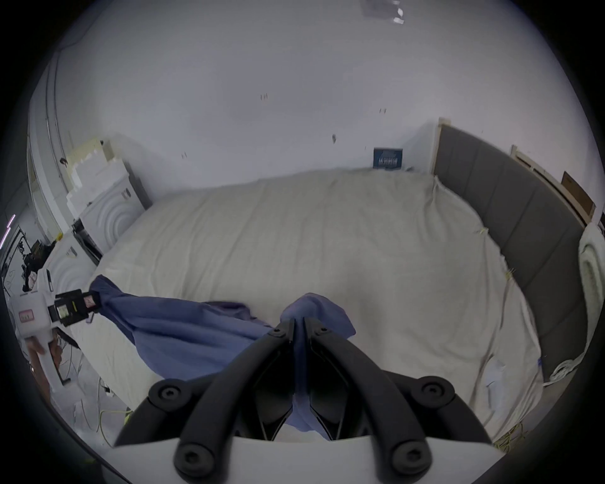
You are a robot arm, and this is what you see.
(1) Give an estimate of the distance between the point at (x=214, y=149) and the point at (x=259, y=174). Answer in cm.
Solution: 34.3 centimetres
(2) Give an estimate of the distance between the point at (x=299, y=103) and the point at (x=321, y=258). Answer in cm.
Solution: 80.1 centimetres
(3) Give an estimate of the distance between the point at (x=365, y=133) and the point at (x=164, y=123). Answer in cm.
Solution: 128.7 centimetres
